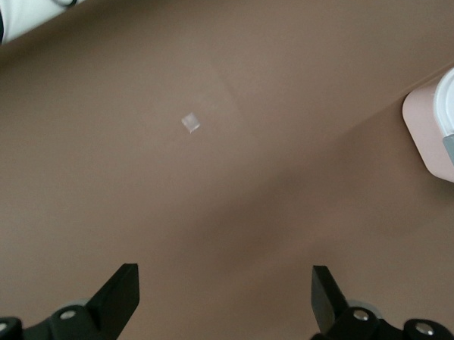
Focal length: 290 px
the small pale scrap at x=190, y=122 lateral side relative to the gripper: Left
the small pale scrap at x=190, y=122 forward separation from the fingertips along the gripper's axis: 40.0 centimetres
